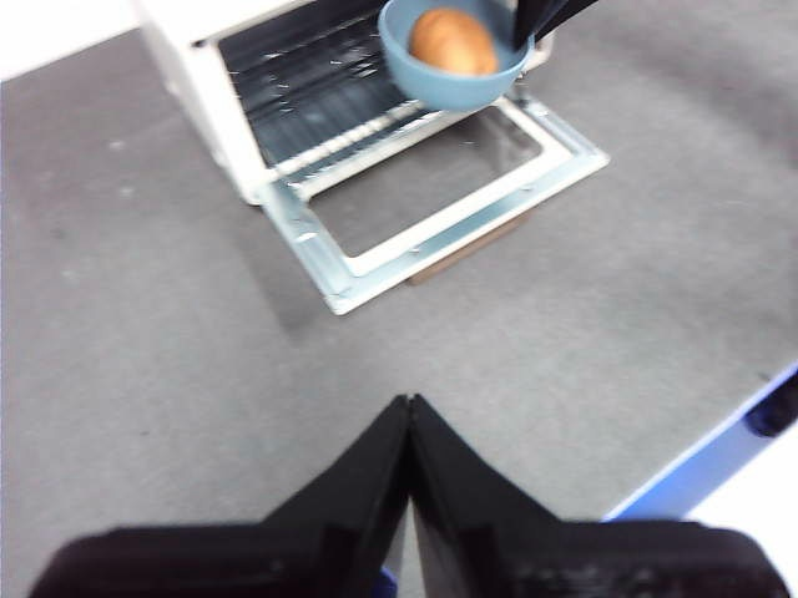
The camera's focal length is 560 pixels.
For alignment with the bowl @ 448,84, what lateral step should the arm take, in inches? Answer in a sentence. Compared with the fingertips, the bowl @ 448,84 sits off to the side by 1 inch right.
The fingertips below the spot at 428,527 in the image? No.
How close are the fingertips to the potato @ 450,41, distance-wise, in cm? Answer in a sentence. The separation between the fingertips and the potato @ 450,41 measures 39 centimeters.
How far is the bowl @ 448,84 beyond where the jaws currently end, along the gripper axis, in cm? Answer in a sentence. Along where the gripper points, the separation between its tips and the bowl @ 448,84 is 35 centimeters.
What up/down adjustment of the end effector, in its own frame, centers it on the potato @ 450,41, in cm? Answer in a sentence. The gripper's vertical error to the potato @ 450,41, expressed in its own frame, is 10 centimeters up.
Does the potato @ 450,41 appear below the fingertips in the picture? No.
